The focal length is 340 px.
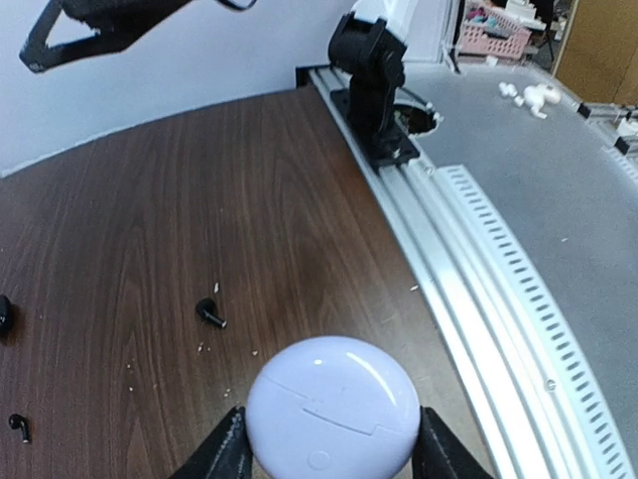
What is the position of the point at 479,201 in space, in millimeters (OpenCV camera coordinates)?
(186, -46, 363)

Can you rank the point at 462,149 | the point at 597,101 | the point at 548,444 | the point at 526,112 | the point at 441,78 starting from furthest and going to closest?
1. the point at 597,101
2. the point at 441,78
3. the point at 526,112
4. the point at 462,149
5. the point at 548,444

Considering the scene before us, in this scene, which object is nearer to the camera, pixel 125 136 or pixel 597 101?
pixel 125 136

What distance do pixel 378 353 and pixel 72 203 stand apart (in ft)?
1.627

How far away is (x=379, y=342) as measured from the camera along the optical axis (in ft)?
0.885

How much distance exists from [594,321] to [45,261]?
25.03 inches

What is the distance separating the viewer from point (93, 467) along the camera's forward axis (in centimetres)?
19.9

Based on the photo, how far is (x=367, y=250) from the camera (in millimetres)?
328

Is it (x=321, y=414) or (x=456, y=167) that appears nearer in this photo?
(x=321, y=414)

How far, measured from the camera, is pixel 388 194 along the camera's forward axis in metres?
0.376

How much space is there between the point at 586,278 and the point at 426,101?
1.193 ft

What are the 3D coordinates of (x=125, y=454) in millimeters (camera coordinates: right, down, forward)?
(-161, 174, 210)

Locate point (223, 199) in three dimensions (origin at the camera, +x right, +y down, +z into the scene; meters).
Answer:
(-0.111, -0.047, 0.383)

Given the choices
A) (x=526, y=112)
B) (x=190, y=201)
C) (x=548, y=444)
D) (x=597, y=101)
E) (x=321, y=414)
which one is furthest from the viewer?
(x=597, y=101)

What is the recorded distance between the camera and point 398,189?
38.0 cm

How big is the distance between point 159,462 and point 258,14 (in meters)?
0.612

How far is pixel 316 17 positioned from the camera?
0.507 meters

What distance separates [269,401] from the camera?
3.13 inches

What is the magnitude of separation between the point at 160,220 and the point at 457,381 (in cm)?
35.0

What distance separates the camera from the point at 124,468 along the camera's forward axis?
0.202 metres

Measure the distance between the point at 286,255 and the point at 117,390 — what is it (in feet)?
0.679

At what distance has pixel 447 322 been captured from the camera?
0.908 feet

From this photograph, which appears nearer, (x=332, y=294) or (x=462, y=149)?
(x=332, y=294)
